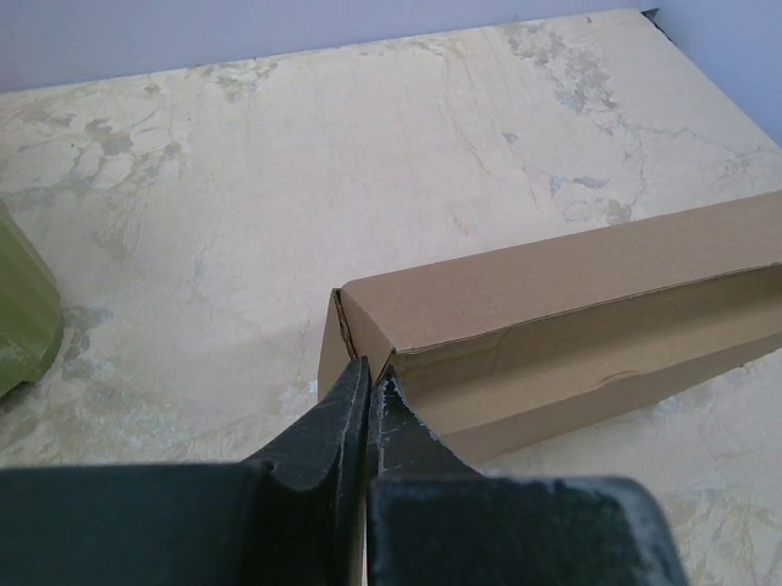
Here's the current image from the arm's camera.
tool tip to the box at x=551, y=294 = 6.5 cm.
